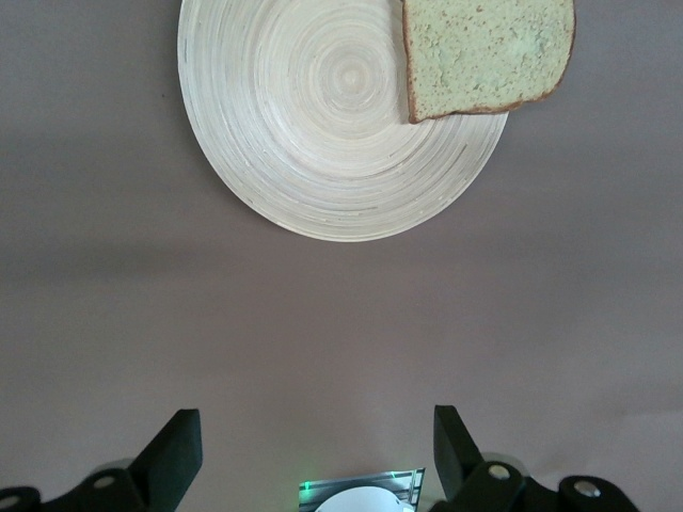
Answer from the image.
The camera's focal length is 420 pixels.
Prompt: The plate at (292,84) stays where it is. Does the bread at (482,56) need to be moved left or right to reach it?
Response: left

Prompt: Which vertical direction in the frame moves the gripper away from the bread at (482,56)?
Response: down

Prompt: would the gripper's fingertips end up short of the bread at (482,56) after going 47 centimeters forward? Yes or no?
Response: no

